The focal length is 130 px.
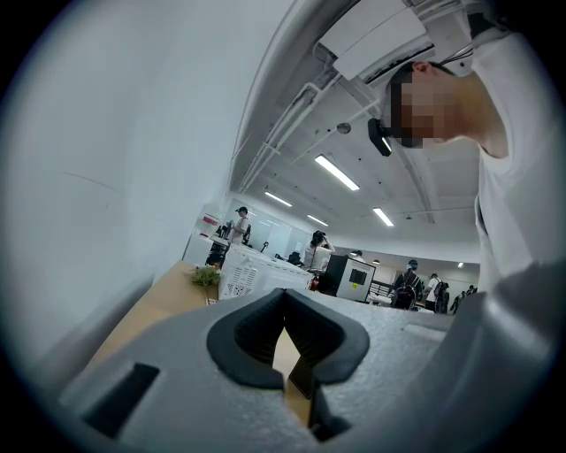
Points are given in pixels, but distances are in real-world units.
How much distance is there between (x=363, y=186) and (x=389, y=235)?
2435 millimetres

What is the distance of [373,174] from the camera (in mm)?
3097

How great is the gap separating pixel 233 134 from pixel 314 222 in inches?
201.73

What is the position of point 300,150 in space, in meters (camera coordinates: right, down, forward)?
(0.472, -2.064, 3.495)

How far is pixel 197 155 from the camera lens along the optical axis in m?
0.70

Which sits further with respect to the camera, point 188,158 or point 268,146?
point 268,146

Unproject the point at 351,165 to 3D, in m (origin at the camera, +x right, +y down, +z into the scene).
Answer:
(1.829, -1.555, 3.206)

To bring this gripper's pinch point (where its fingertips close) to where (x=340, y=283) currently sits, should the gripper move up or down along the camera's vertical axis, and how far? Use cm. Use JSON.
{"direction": "down", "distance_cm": 55.2}

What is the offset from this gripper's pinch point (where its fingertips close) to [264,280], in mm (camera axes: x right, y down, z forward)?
(-96, 212, 484)

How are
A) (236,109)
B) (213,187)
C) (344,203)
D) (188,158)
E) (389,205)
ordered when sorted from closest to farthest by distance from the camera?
(188,158), (236,109), (213,187), (389,205), (344,203)

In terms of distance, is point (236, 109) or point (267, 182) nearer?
point (236, 109)

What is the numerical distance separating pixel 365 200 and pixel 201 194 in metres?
4.97

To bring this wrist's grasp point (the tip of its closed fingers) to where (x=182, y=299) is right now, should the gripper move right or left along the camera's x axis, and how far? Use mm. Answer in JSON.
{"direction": "left", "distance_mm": 411}

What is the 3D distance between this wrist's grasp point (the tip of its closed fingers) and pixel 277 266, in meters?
0.56

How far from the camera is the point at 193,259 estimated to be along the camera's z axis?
1520 millimetres

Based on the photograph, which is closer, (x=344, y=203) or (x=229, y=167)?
(x=229, y=167)

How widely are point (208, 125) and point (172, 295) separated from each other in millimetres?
872

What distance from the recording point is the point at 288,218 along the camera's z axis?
571.4 cm

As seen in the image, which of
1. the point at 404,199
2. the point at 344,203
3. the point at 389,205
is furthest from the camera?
the point at 344,203

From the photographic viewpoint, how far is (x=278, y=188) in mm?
5697

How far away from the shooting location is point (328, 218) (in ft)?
19.75

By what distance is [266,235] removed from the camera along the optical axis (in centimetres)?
550.6

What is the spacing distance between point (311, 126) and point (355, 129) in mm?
929

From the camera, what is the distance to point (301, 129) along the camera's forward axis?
273.3 centimetres

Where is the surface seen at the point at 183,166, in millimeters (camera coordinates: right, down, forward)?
(-542, -308, 592)

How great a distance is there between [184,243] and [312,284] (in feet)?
4.95

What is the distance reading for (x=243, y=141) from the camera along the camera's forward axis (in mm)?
2217
